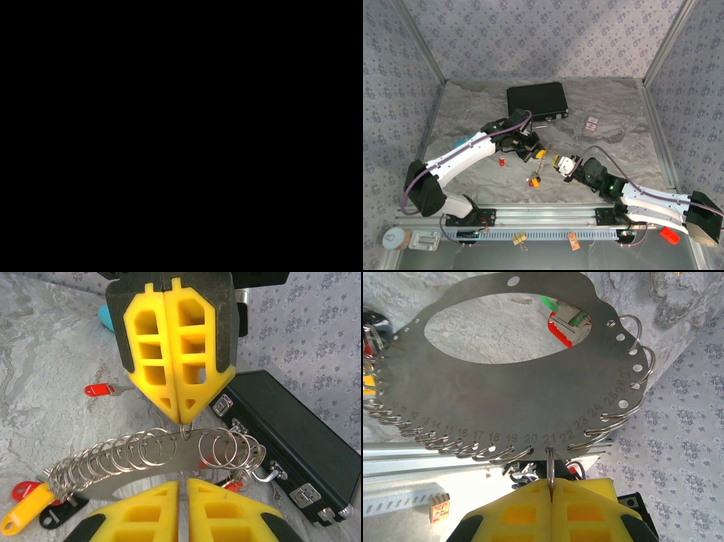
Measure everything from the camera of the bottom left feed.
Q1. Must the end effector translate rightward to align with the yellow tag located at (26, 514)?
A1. no

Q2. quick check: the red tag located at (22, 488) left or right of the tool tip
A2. left

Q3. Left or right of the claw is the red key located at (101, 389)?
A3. left

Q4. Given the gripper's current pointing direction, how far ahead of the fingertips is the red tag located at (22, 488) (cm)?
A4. 8.5 cm

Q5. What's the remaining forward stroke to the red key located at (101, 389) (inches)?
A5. 10.1 in

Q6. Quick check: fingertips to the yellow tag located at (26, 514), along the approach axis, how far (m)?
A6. 0.059 m

